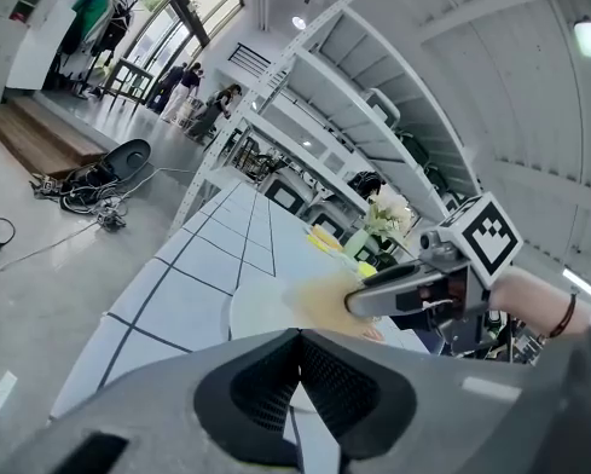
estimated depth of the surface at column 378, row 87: 112 cm
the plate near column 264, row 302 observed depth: 18 cm
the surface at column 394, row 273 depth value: 21 cm
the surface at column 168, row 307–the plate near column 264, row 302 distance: 9 cm
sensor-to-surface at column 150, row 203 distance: 130 cm
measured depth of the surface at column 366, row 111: 84 cm
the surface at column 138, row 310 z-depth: 10 cm
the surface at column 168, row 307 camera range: 11 cm
